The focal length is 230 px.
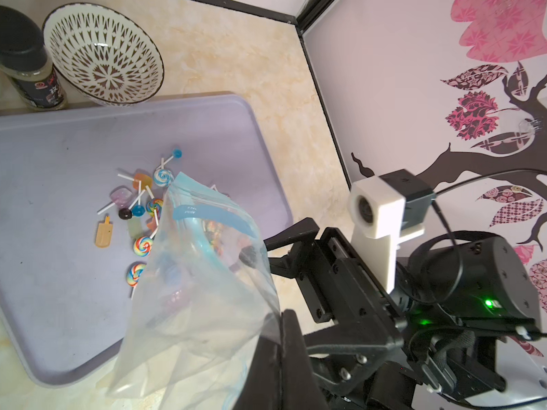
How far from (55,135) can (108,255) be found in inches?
5.71

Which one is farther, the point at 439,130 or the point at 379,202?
the point at 439,130

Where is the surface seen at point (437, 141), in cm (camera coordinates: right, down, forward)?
(37.2, -13.5, 51.2)

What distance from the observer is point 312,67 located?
0.689 m

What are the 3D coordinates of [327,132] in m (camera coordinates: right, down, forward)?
(0.140, -0.178, 0.595)

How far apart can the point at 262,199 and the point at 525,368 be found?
367 millimetres

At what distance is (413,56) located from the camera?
50.3 cm

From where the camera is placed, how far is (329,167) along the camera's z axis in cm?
57.5

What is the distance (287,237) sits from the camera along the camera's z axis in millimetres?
210

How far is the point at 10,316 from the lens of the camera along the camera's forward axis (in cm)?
23.0

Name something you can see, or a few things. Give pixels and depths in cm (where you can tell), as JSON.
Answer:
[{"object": "patterned bowl", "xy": [102, 53], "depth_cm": 29.3}, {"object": "bag", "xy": [202, 283]}, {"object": "black-capped spice jar", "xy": [24, 59], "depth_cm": 19.4}, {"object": "lilac tray", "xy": [35, 213], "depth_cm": 24.9}]

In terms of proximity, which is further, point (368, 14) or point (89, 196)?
point (368, 14)

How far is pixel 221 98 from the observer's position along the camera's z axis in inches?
16.16

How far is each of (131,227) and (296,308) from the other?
314 millimetres

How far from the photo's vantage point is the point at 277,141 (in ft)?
1.583

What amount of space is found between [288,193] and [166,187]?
0.235 metres

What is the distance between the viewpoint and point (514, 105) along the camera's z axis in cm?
41.1
